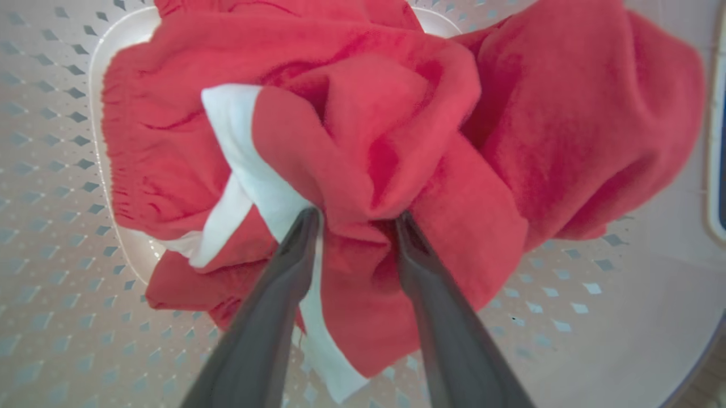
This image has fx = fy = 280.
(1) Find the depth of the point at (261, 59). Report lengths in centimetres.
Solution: 11.3 centimetres
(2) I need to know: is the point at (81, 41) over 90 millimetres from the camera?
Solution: Yes
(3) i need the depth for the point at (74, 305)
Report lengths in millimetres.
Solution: 117 millimetres
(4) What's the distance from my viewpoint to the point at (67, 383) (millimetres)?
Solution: 100 millimetres
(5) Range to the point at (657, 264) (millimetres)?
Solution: 116 millimetres
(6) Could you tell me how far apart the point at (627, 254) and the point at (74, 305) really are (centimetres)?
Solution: 25.8 centimetres
